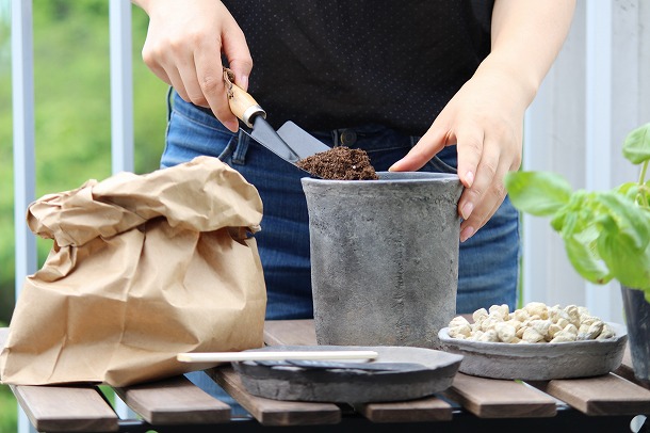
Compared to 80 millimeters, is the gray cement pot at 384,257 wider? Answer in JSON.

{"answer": true}

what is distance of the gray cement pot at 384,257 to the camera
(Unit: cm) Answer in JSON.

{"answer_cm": 148}

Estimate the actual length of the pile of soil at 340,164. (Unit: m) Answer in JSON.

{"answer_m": 0.07}

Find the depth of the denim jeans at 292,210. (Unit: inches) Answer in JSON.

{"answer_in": 72}

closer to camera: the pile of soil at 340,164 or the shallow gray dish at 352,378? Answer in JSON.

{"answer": "shallow gray dish"}

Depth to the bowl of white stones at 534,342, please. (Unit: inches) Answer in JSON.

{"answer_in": 55}

